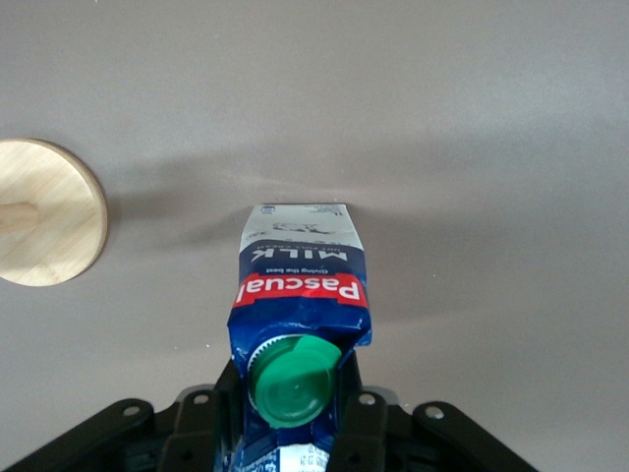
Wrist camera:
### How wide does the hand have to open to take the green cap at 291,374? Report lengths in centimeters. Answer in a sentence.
The span of the green cap at 291,374 from edge to edge is 2.8 centimeters.

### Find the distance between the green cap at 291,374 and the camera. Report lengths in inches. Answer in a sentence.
The green cap at 291,374 appears at a camera distance of 5.0 inches.

